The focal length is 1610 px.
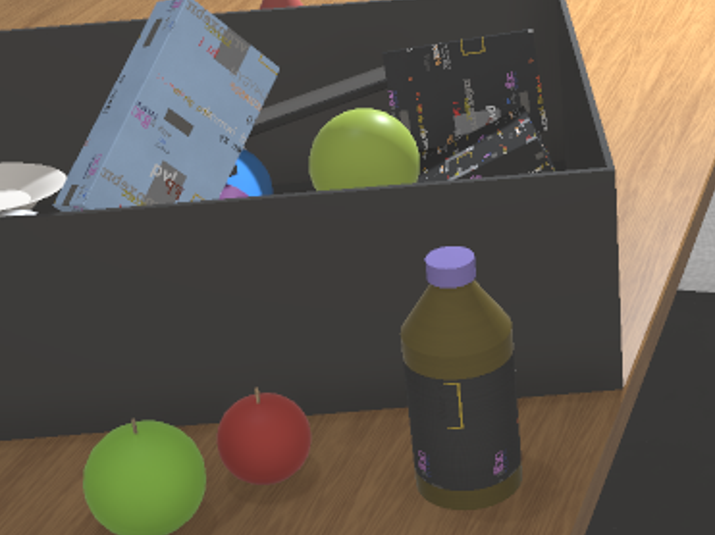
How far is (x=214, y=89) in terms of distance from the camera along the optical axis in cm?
115.6

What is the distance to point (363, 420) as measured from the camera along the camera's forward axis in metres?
1.123

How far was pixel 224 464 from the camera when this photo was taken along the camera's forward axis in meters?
1.059

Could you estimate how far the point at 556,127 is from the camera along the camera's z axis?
1455 mm

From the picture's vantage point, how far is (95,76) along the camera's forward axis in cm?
144.5

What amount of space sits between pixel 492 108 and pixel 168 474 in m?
0.413

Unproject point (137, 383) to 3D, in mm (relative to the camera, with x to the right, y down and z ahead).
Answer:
(-151, 80, 1127)

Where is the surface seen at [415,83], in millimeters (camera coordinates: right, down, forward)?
(45, -142, 1240)

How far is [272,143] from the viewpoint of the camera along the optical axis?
1.470 meters

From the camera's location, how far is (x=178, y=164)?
1137 millimetres

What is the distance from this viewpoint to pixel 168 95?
113.1 cm

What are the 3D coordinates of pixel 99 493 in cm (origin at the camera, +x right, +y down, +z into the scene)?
(-15.7, 13.8, 99.7)

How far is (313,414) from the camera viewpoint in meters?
1.136
